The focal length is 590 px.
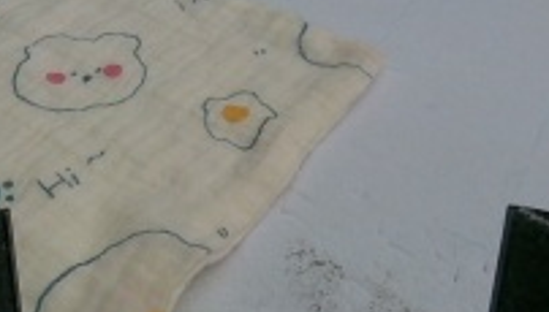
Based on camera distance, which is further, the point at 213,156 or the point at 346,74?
the point at 346,74

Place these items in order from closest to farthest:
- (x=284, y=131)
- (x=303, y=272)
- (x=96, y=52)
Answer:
(x=303, y=272)
(x=284, y=131)
(x=96, y=52)

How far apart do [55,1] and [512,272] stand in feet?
0.77

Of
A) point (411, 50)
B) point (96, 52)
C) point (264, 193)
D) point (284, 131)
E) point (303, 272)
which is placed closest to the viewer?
point (303, 272)

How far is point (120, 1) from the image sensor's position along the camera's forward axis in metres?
0.27

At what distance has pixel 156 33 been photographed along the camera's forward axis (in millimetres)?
254

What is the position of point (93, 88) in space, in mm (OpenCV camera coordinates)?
(-69, -26, 223)

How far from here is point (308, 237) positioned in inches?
7.13

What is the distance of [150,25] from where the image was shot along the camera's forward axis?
25.8 cm

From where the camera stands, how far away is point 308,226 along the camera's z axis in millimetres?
184

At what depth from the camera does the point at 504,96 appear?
245mm

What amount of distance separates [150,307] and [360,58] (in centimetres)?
14.4

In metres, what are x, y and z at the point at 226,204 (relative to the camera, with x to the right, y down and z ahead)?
(-0.016, 0.016, 0.187)

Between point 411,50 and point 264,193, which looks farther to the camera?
point 411,50

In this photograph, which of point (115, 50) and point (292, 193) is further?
point (115, 50)

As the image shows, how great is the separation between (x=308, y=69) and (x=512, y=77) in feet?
0.27

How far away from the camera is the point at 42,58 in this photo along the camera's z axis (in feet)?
0.77

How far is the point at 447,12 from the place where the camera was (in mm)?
288

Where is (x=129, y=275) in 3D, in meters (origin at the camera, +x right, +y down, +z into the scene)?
(-0.042, 0.034, 0.163)

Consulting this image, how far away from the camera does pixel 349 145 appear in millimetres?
214

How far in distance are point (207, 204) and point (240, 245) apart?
0.02m

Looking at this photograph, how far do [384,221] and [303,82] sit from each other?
2.85 inches
